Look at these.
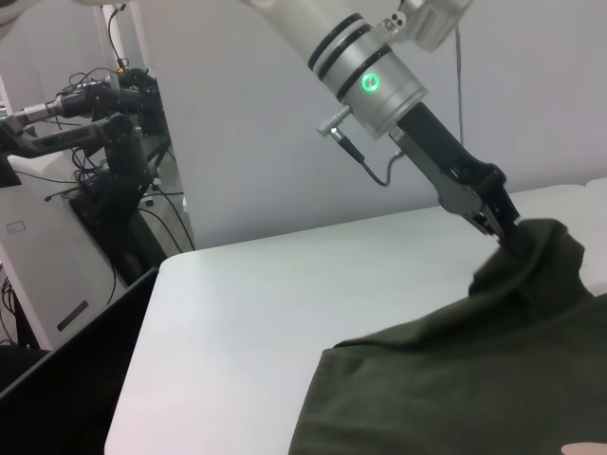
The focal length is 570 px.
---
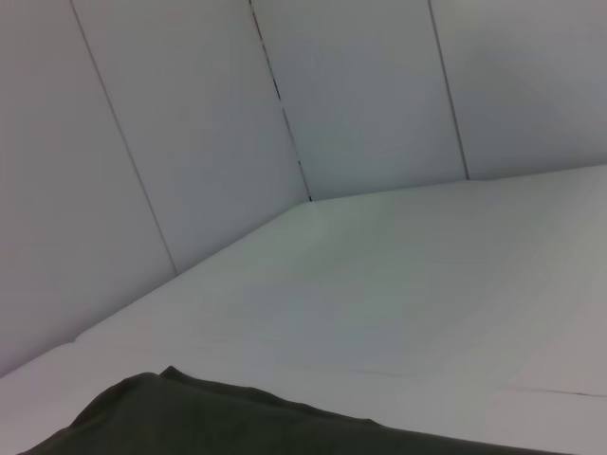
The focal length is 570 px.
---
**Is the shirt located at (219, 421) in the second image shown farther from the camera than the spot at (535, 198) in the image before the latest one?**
No.

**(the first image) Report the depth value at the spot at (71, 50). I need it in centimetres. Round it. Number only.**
357

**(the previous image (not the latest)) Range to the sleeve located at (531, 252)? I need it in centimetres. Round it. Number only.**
51

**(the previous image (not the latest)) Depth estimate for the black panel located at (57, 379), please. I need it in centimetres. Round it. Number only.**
60

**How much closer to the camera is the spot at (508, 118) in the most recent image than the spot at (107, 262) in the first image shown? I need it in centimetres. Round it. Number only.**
94

